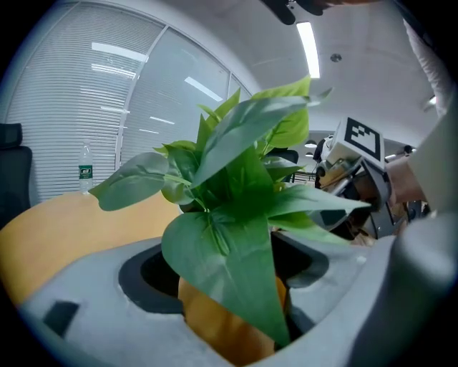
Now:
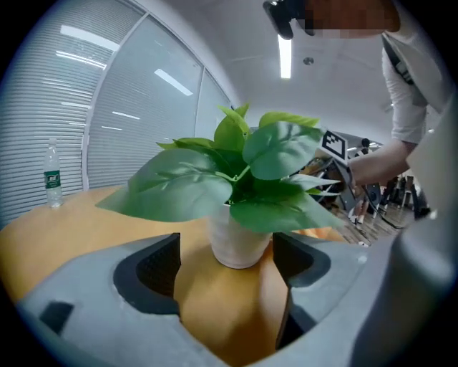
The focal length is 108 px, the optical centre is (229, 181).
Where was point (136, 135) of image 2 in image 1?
[167, 139]
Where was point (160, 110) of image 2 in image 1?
[189, 116]
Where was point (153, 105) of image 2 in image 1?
[182, 111]
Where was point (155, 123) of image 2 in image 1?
[185, 128]
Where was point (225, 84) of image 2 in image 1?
[254, 88]
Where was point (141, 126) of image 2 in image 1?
[171, 130]
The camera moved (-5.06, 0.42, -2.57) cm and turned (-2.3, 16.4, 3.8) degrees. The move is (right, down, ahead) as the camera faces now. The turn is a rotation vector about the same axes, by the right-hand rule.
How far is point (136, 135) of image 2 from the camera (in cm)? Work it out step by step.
Match in image 1: (167, 139)
Lens distortion: too large to triangulate
Estimated depth ≈ 65.6 cm
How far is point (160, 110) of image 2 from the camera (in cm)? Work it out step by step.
Match in image 1: (189, 116)
Lens distortion: too large to triangulate
Estimated depth ≈ 80.0 cm
